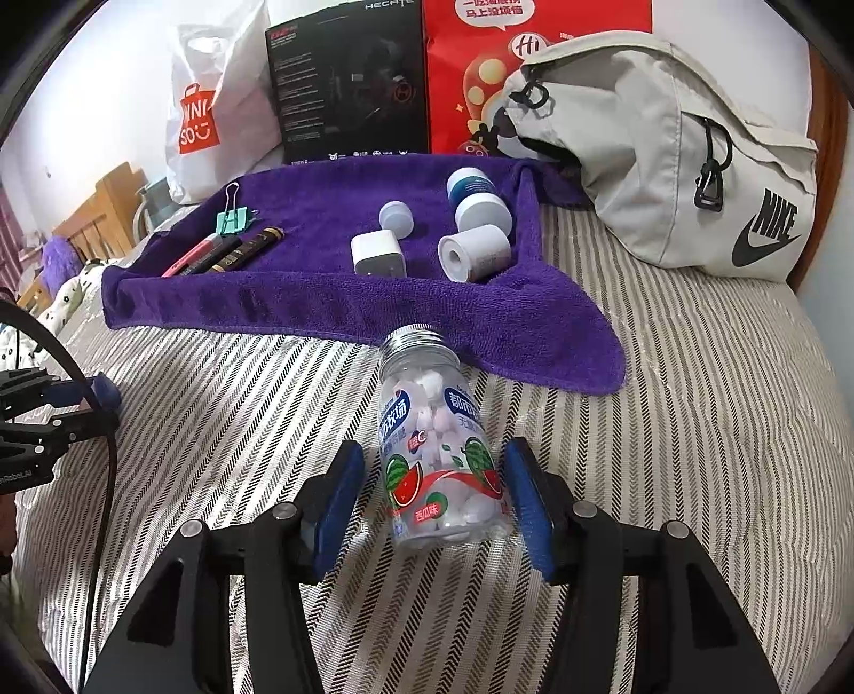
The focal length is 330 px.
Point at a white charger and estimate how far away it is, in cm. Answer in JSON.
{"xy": [376, 253], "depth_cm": 16.4}
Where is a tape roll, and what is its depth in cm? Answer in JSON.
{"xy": [474, 250], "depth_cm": 16.5}
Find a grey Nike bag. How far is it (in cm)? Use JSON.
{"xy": [666, 155], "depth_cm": 14.1}
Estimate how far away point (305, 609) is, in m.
0.09
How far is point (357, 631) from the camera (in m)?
0.08
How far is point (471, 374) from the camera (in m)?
0.15
